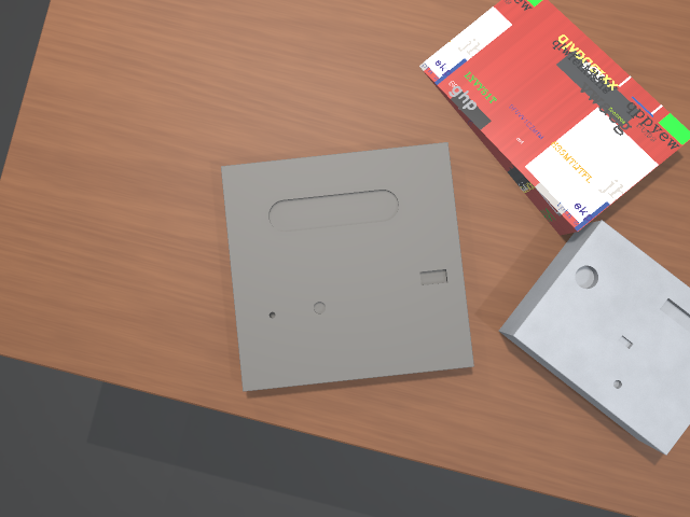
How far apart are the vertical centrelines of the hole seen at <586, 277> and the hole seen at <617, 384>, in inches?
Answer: Around 4in.
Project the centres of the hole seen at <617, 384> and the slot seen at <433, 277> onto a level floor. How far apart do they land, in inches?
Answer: Around 7in.
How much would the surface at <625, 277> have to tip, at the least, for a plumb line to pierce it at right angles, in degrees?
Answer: Around 0 deg.
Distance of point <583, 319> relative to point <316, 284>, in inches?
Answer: Around 9in.
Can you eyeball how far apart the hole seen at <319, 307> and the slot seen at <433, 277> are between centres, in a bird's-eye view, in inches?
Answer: Around 4in.
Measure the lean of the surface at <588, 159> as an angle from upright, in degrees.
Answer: Around 79 deg.
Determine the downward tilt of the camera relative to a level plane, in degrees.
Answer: Around 88 deg.
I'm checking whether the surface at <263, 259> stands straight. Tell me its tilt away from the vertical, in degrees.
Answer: Around 90 deg.
